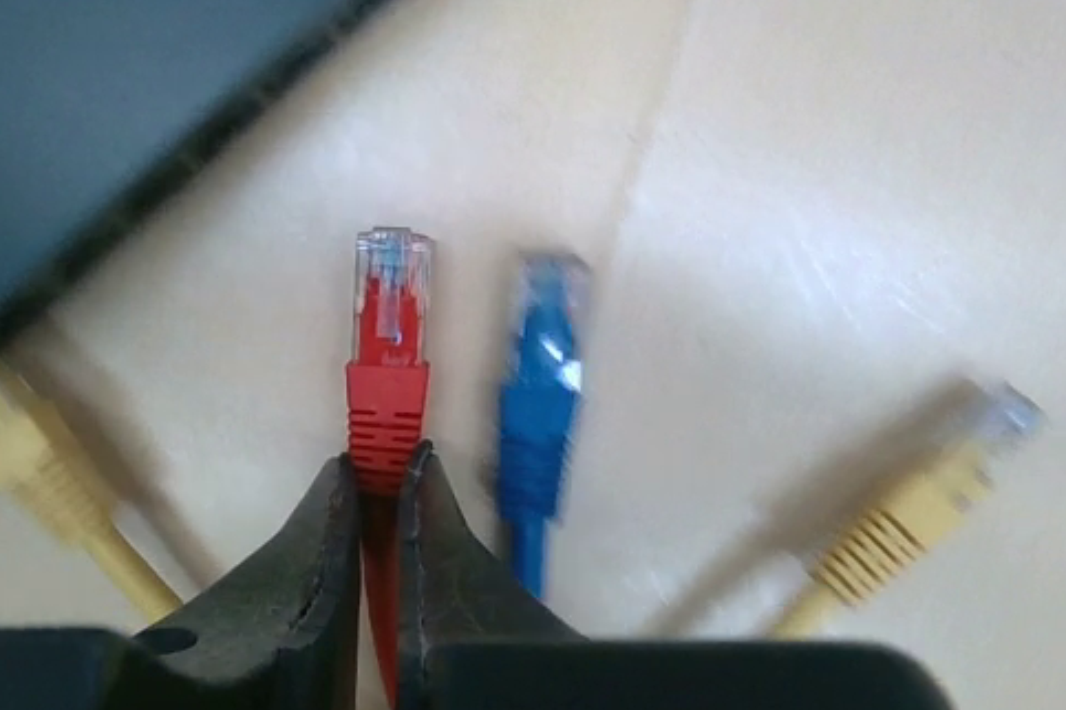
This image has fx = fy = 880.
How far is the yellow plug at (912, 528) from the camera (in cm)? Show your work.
Real span ≈ 1.1 cm
Edge pixels: (883, 496), (930, 548)
Span in pixels = √((930 - 883)² + (548 - 496)²) = 70 px
Distance from the camera = focal length × real span / span in pixels = 880 × 1.1 / 70 = 13.8 cm
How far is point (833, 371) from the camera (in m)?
0.148
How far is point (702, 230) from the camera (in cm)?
14.5
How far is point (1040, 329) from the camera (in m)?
0.146
